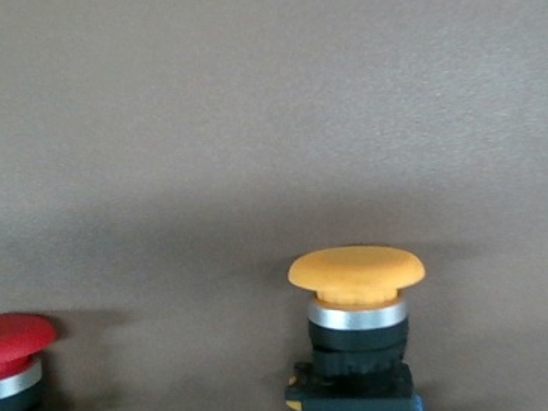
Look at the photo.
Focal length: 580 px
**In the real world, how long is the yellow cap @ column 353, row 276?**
About 3.8 centimetres.

